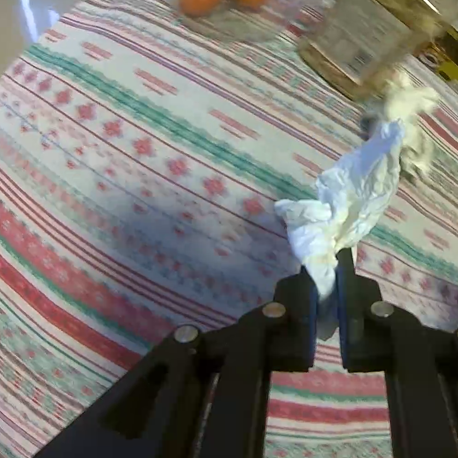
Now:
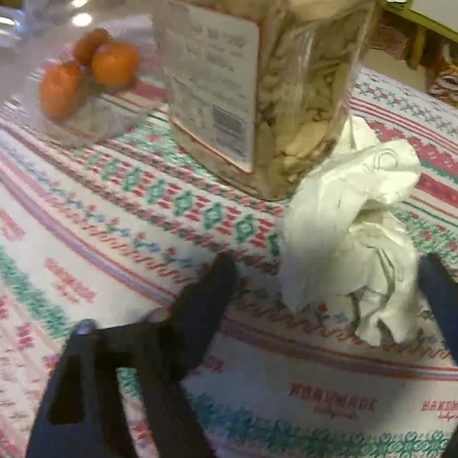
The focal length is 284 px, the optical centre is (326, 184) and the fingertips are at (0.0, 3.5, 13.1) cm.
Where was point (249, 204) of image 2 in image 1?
[346, 101]
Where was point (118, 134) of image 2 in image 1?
[257, 40]
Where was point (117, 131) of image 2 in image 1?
[255, 38]
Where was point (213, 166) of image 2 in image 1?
[328, 76]
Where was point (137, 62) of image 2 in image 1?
out of view
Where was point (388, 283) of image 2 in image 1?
[420, 149]
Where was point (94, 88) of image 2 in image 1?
[229, 3]
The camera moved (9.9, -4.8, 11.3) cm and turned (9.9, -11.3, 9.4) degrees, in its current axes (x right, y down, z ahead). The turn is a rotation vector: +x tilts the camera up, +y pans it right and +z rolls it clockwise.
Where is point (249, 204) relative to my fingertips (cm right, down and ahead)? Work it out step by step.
Same point in image 1: (346, 101)
Lens distortion: small
Without the rotation = (346, 101) rotated by (-9.9, 11.3, -9.4) degrees = (392, 144)
Shift in x = 392 - 249 = 143 px
Pixels from centre = 392 - 326 = 66 px
Depth = (focal length * move right - pixels from centre * move ahead) / shift = (284 * 9.9 - 66 * 11.3) / 143 = (2811.6 - 745.8) / 143 = 2065.8 / 143 = 14.4 cm
Right of the camera = (x - centre x) * depth / focal length = (249 - 326) * 14.4 / 284 = -3.9 cm
Down from the camera = (y - centre y) * depth / focal length = (204 - 184) * 14.4 / 284 = 1.0 cm
Offset = (right, down, depth) - fingertips = (-3.9, 1.0, 14.4) - (0.0, 3.5, 13.1) = (-3.9, -2.5, 1.3) cm
Is that point where the fingertips would close? no
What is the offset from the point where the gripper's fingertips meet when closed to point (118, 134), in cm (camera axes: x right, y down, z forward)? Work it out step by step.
Same point in image 1: (257, 40)
Lens distortion: too large to triangulate
Depth ≈ 13.8 cm
Right of the camera ≈ -12.8 cm
Down from the camera ≈ -3.0 cm
Offset = (right, down, depth) - fingertips = (-12.8, -3.0, 13.8) - (0.0, 3.5, 13.1) = (-12.8, -6.5, 0.7) cm
Is that point where the fingertips would close? no
